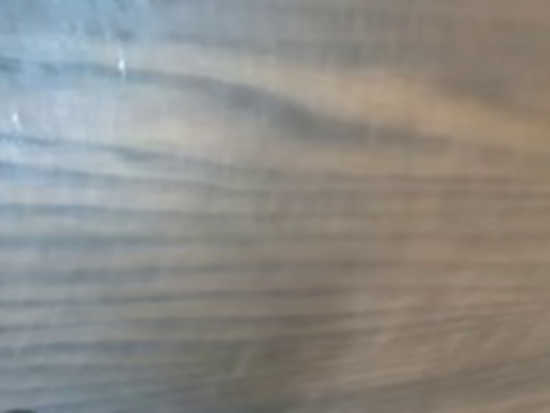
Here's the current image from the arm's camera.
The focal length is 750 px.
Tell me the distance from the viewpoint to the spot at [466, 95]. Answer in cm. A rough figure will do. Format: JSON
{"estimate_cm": 17}

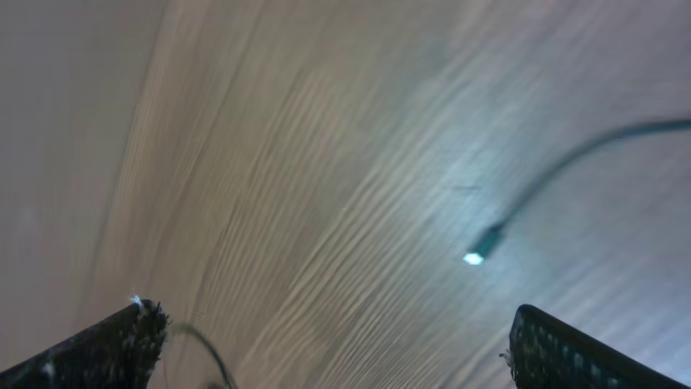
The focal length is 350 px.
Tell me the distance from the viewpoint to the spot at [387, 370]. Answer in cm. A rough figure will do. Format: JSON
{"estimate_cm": 32}

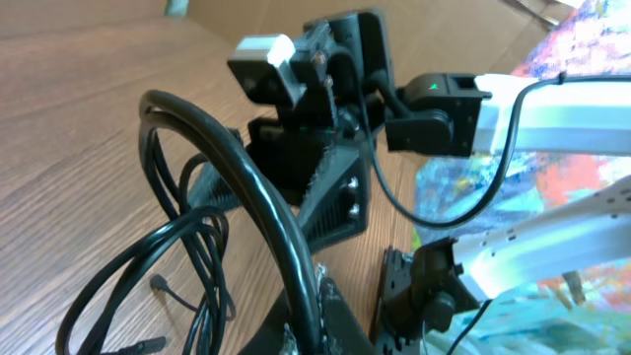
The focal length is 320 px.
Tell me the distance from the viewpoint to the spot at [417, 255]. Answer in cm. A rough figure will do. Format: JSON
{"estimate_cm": 42}

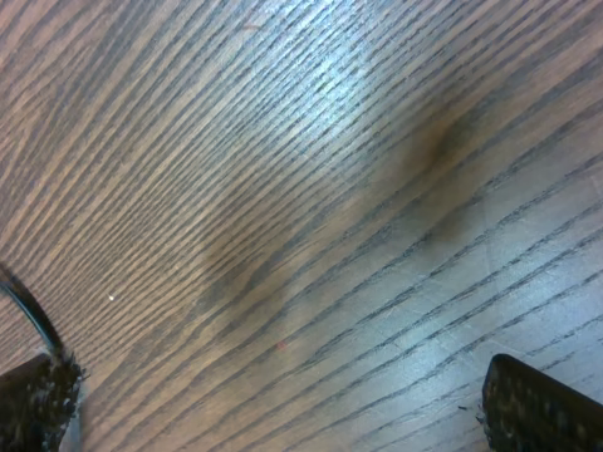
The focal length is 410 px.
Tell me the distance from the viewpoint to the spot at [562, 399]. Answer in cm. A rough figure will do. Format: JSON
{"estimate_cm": 7}

